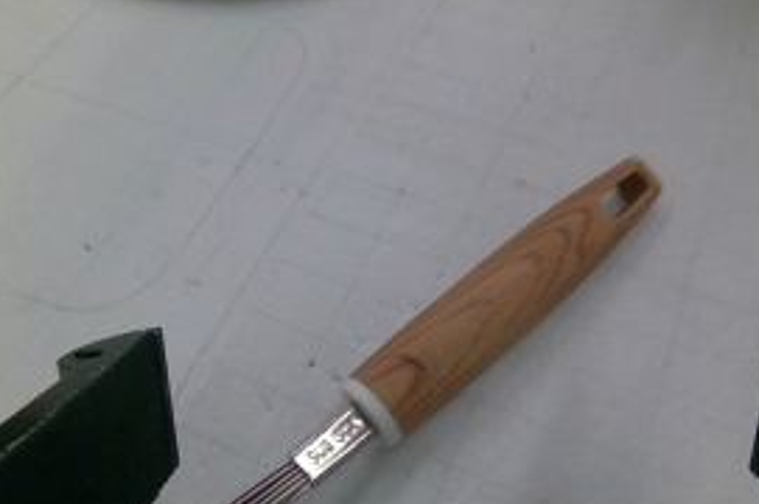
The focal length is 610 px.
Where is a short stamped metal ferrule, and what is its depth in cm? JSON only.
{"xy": [334, 443], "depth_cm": 15.6}
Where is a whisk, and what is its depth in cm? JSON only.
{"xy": [399, 407], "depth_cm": 14.7}
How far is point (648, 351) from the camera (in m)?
0.177
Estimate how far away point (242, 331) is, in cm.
17.9
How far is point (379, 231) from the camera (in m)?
0.196
